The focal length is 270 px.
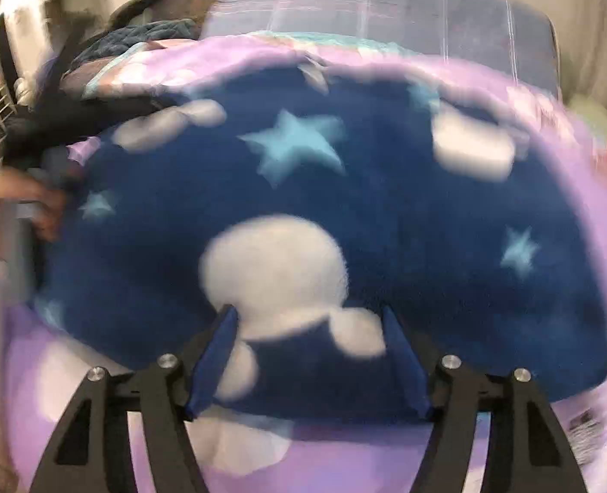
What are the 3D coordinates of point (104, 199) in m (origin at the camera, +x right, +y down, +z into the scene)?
(-0.125, -0.029, 0.130)

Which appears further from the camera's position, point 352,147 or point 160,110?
point 160,110

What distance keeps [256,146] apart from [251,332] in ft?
0.316

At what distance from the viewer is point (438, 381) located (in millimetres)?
65

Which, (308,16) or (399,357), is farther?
(308,16)

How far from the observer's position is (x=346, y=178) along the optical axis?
4.88 inches

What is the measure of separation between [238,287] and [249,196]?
0.142ft

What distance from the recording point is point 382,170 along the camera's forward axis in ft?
0.419

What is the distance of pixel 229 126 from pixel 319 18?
2.918 feet

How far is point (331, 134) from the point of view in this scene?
13.8 centimetres

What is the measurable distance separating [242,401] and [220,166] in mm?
115

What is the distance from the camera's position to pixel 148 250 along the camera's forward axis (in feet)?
0.375

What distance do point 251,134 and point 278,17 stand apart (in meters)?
0.921

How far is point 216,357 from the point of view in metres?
0.083

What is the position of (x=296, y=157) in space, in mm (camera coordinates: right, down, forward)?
(-4, -45, 130)

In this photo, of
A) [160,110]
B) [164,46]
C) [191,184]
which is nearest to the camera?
[191,184]

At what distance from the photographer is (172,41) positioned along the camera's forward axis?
56.1 cm

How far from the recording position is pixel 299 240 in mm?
110

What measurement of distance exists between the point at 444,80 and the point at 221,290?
1.441 ft

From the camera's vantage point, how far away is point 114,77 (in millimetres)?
471

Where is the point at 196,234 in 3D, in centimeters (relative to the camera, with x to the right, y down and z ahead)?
(-5.0, -0.5, 11.6)

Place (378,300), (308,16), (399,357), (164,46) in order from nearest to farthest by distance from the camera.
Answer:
(399,357) → (378,300) → (164,46) → (308,16)

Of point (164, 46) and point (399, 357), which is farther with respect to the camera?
point (164, 46)
